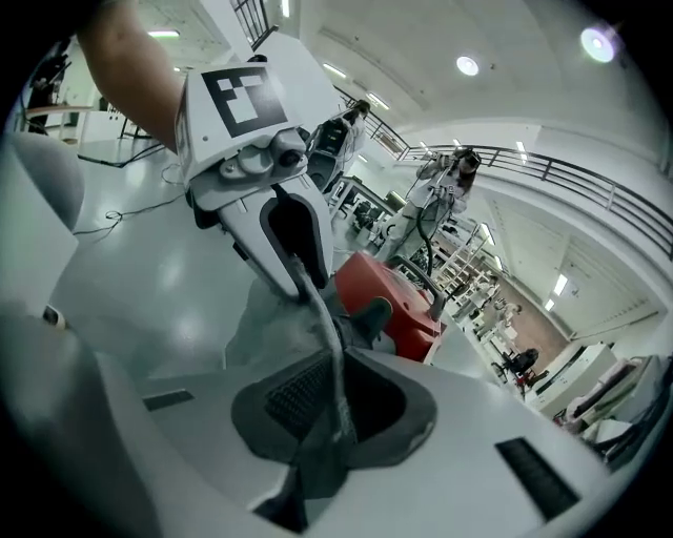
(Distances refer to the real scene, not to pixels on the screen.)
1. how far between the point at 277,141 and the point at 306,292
Taking depth into account, the point at 277,141 and the point at 306,292 are 0.144 meters apart.
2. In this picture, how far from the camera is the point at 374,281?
The scene depth at the point at 374,281 is 0.222 meters.
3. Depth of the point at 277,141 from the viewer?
From the viewpoint of this photo, the point at 277,141 is 0.117 meters away.
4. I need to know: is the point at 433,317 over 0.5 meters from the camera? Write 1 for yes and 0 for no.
0
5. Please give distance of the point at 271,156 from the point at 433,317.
In the real scene, the point at 271,156 and the point at 433,317 are separated by 0.295 meters, point to point.
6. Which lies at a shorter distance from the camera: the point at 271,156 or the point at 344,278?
Of the point at 271,156 and the point at 344,278, the shallower in depth is the point at 271,156.
